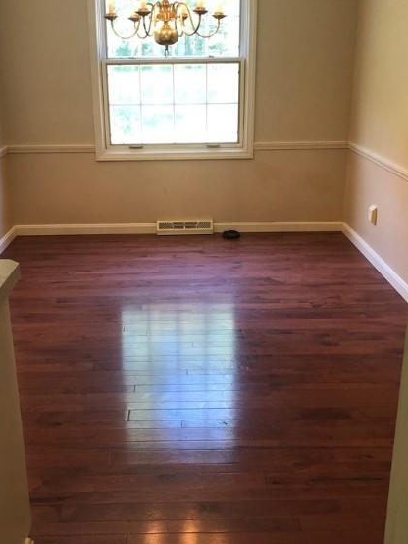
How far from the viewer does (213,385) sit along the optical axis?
283 cm

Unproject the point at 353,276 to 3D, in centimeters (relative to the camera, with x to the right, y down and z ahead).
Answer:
(110, 3, 425)

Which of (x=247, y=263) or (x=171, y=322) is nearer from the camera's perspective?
(x=171, y=322)

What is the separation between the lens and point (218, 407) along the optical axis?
266cm

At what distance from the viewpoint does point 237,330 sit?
11.1ft

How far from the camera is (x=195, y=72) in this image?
4.83 m

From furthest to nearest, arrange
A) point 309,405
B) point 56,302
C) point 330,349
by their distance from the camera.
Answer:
point 56,302
point 330,349
point 309,405

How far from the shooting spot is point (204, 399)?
2.72 meters

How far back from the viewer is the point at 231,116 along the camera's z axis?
4.99 metres

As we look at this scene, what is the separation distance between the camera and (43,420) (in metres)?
2.55

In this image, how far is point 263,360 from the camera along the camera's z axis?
307cm

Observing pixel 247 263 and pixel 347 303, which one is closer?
pixel 347 303

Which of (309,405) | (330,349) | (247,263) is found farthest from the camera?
(247,263)

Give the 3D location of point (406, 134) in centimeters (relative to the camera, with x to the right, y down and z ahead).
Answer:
(133, -90, 375)

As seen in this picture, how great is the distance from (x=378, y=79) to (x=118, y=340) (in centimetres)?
276

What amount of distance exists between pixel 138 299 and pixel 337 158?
7.85 feet

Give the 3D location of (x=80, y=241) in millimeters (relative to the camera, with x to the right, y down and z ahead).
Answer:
(-1093, -271, 5034)

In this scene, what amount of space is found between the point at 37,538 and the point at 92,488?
0.89ft

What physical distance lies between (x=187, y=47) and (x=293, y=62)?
0.91 metres

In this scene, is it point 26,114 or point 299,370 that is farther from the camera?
point 26,114

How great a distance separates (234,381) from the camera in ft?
9.40

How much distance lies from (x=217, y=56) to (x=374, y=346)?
2870 mm

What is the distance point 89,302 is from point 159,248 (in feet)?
3.95
